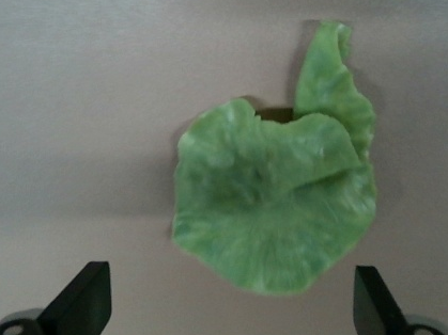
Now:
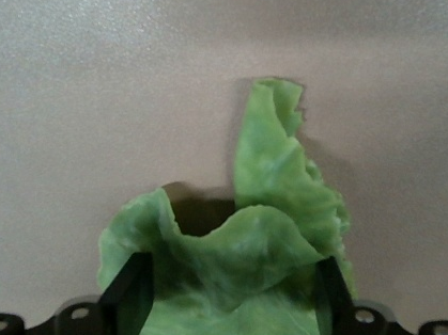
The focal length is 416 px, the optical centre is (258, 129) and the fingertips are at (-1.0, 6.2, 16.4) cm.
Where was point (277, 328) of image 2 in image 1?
[310, 215]
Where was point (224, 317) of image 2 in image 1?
[274, 201]
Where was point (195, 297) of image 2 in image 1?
[257, 182]
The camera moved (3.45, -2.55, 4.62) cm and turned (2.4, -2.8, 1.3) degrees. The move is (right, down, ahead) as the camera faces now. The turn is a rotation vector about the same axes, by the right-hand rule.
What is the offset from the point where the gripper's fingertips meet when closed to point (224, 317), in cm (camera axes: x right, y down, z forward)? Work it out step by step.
Same point in image 1: (274, 201)
Lens distortion: small
Without the rotation = (274, 201) rotated by (-2.4, 2.8, -1.3) degrees = (296, 219)
Disparity in y = 219 - 317 = -98 px
Pixels from centre = 219 - 129 = 90 px
Depth = (focal length * move down - pixels from centre * move ahead) / disparity = (416 * (-2.55) - 90 * 4.62) / (-98) = (-1060.8 - 415.8) / (-98) = -1476.6 / (-98) = 15.1 cm
Right of the camera = (x - centre x) * depth / focal length = (224 - 258) * 15.1 / 416 = -1.2 cm
Down from the camera = (y - centre y) * depth / focal length = (317 - 129) * 15.1 / 416 = 6.8 cm
Offset = (right, down, depth) - fingertips = (-1.2, 6.8, 15.1) - (-1.0, 6.2, 16.4) = (-0.2, 0.6, -1.3) cm
If I closed now, would that point be between the fingertips? yes
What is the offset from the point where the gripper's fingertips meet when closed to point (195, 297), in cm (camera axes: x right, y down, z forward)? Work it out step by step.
Same point in image 1: (257, 182)
Lens distortion: small
Without the rotation = (257, 182) rotated by (-2.4, 2.8, -1.3) degrees = (279, 200)
Disparity in y = 200 - 297 = -97 px
Pixels from centre = 200 - 129 = 71 px
Depth = (focal length * move down - pixels from centre * move ahead) / disparity = (416 * (-2.55) - 71 * 4.62) / (-97) = (-1060.8 - 328.02) / (-97) = -1388.82 / (-97) = 14.3 cm
Right of the camera = (x - centre x) * depth / focal length = (195 - 258) * 14.3 / 416 = -2.2 cm
Down from the camera = (y - centre y) * depth / focal length = (297 - 129) * 14.3 / 416 = 5.8 cm
Offset = (right, down, depth) - fingertips = (-2.2, 5.8, 14.3) - (-1.0, 6.2, 16.4) = (-1.2, -0.4, -2.1) cm
If I closed now, would that point be between the fingertips? yes
